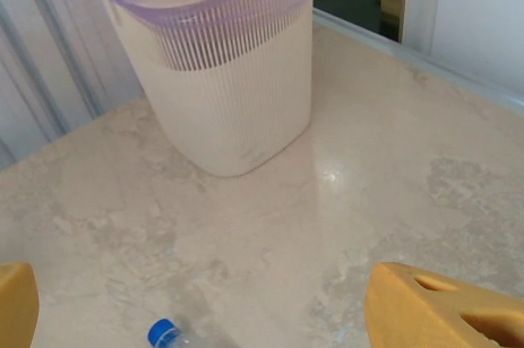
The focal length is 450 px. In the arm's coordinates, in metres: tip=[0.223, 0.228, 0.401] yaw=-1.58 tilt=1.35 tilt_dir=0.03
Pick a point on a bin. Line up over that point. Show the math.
Bin: pixel (216, 45)
Going straight down, the gripper lands: below the image
Offset right in the image ≈ -0.015 m
Offset up in the image ≈ 0.371 m
Image right, in the arm's axes = (cos(yaw), sin(yaw)) = (cos(-1.58), sin(-1.58)) = (-0.009, -1.000)
Image up, in the arm's axes = (-sin(yaw), cos(yaw)) = (1.000, -0.009)
Move = offset right × image right + offset up × image up = -0.015 × (-0.009, -1.000) + 0.371 × (1.000, -0.009) = (0.371, 0.012) m
New position = tip + move = (0.223, 0.228) + (0.371, 0.012) = (0.594, 0.240) m
Length of the move = √(0.371² + 0.012²) = 0.371 m
Already lined up (within 0.02 m)? 0.371 ≥ 0.02, so no
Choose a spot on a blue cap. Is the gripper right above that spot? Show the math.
Blue cap: pixel (163, 331)
Going straight down, the gripper lands: below the image
Offset right in the image ≈ -0.109 m
Offset up in the image ≈ 0.159 m
Image right, in the arm's axes = (cos(yaw), sin(yaw)) = (cos(-1.58), sin(-1.58)) = (-0.009, -1.000)
Image up, in the arm's axes = (-sin(yaw), cos(yaw)) = (1.000, -0.009)
Move = offset right × image right + offset up × image up = -0.109 × (-0.009, -1.000) + 0.159 × (1.000, -0.009) = (0.160, 0.108) m
New position = tip + move = (0.223, 0.228) + (0.160, 0.108) = (0.383, 0.336) m
Length of the move = √(0.160² + 0.108²) = 0.193 m
Lined up (within 0.02 m)? 0.193 ≥ 0.02, so no
